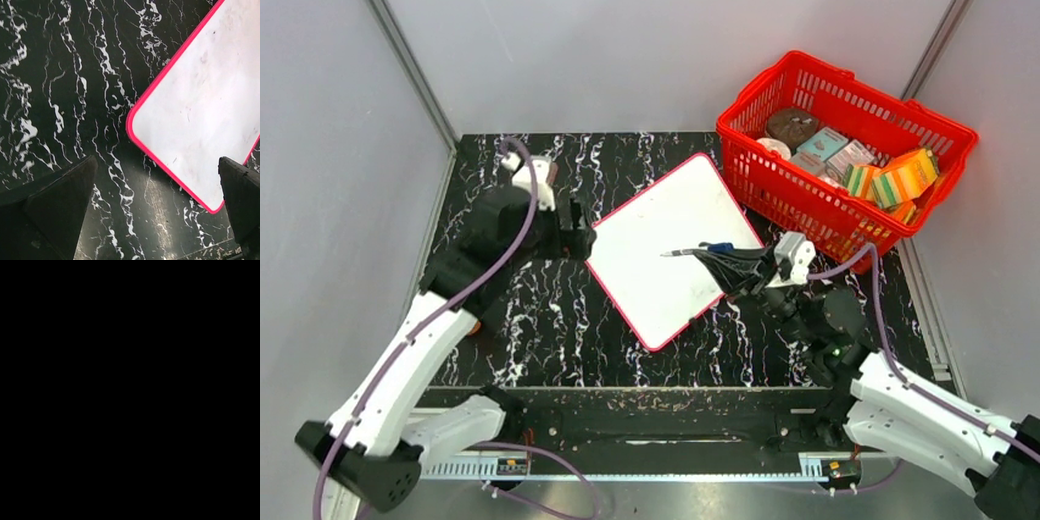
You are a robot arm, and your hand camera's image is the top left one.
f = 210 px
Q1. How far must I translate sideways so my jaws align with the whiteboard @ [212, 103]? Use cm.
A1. 8.1cm to the right to line up with the whiteboard @ [212, 103].

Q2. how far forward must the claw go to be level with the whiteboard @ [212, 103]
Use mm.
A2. 156mm forward.

